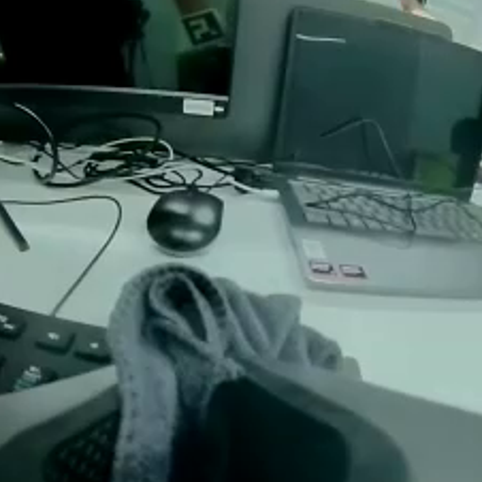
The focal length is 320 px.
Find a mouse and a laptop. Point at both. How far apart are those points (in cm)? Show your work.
Mouse: pixel (184, 218), depth ≈ 24.0 cm
Laptop: pixel (382, 116), depth ≈ 36.1 cm
Gap in the image plane ≈ 26.9 cm
Depth gap = 36.1 − 24.0 = 12.1 cm
Distance = √(gap in the image plane² + depth gap²) = √(26.9² + 12.1²) = 29.5 cm
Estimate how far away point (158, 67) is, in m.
0.219
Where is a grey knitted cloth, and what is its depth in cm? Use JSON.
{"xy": [184, 327], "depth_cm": 9.8}
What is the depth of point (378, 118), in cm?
36.3
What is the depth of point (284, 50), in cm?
36.3
